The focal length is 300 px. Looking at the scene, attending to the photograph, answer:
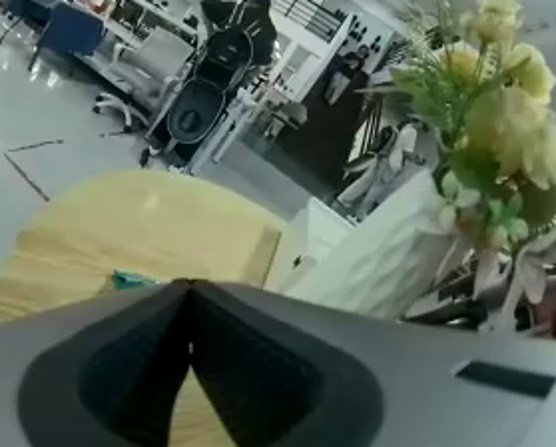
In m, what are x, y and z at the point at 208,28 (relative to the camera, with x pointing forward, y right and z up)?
(1.737, -0.422, 1.325)

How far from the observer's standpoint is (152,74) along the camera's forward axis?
2096 mm

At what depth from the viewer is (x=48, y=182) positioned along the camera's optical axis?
44.42 inches

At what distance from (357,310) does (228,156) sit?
3.250m

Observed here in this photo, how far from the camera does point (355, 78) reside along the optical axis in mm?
5106

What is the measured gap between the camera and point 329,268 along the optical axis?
225 mm

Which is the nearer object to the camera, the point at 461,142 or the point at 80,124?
the point at 461,142

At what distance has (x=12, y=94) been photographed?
51.04 inches

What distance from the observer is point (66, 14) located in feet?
4.956

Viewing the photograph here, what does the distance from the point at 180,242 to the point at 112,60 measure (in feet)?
8.148

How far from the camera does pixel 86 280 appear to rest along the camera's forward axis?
198 millimetres

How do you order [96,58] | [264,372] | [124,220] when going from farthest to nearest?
[96,58] > [124,220] > [264,372]

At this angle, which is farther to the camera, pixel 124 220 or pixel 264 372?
pixel 124 220

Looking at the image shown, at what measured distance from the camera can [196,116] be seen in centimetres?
202.7

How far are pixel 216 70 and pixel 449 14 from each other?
2.051 meters

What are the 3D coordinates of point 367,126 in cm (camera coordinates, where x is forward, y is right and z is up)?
(508.3, 158.2, 156.3)

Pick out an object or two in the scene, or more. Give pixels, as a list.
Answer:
- bouquet (491, 118)

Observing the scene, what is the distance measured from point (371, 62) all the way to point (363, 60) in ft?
0.495
